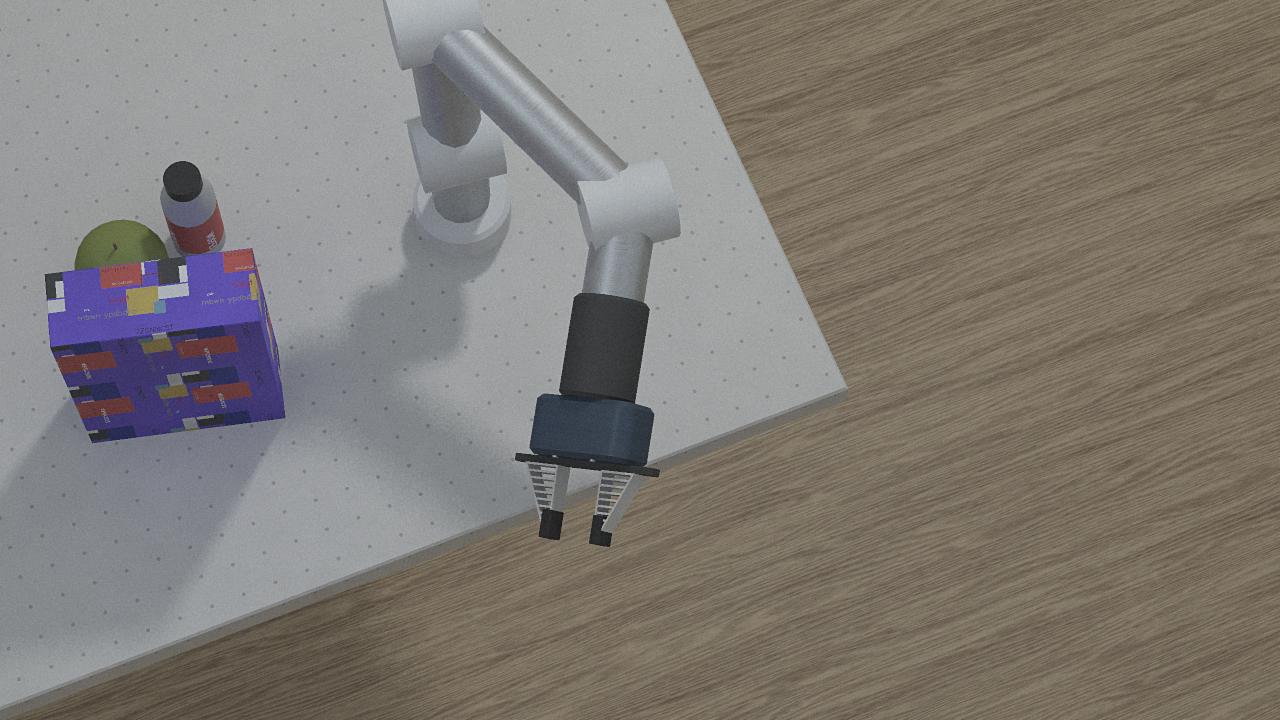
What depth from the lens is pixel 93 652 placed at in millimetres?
2277

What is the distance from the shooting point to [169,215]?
2336mm

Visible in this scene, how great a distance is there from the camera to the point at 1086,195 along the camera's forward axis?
3.497 m

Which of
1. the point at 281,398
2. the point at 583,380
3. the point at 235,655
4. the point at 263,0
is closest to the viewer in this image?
the point at 583,380

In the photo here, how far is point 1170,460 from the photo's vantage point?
11.051 ft

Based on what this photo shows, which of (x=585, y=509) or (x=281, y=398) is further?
(x=585, y=509)

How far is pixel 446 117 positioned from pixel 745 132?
51.20 inches

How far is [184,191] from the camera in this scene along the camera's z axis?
7.569 feet

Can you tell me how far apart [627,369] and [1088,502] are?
1.305 meters

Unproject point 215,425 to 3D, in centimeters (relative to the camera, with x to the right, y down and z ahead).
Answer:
(-34.0, 5.2, 234.6)

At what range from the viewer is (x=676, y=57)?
8.156 feet

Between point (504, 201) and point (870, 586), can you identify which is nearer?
point (504, 201)

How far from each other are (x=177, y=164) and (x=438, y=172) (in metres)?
0.212

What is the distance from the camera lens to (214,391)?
89.83 inches

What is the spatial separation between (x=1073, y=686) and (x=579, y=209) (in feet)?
4.175

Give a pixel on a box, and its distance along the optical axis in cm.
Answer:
[166,345], 218.8 cm

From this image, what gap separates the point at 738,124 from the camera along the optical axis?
3.527 meters

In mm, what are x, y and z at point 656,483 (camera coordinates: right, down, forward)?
(19, 141, 3348)
